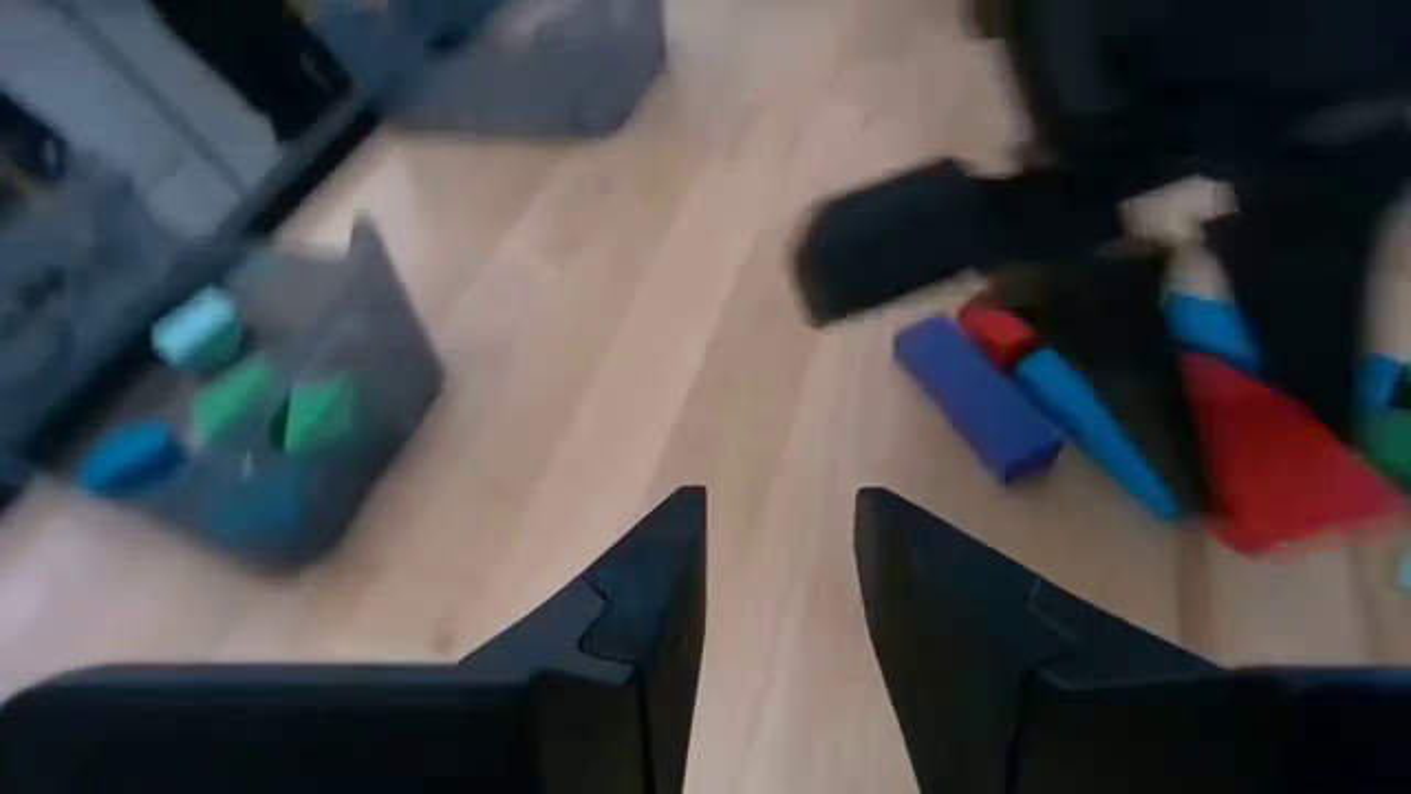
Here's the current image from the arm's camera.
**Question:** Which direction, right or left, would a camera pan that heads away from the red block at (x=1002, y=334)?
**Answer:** left

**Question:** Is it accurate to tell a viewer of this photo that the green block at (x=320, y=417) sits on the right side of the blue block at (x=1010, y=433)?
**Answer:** no

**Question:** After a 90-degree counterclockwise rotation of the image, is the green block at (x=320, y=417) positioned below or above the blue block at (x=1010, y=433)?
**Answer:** below

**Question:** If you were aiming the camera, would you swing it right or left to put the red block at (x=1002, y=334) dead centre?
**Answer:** right

